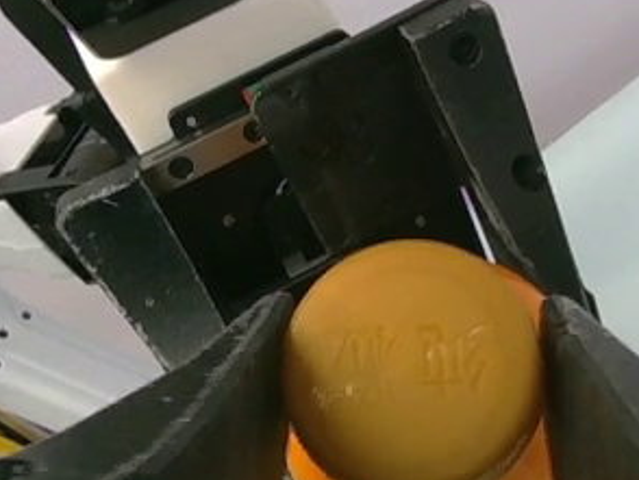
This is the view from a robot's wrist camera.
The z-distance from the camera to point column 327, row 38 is 20.8 cm.
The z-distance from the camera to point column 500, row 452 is 12.5 cm.
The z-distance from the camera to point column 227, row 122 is 20.1 cm.
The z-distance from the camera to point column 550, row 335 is 12.8 cm.
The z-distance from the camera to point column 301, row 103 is 19.4 cm.
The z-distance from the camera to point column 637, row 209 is 67.6 cm.
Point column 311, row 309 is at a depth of 13.9 cm.
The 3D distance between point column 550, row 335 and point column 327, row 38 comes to 10.8 cm.
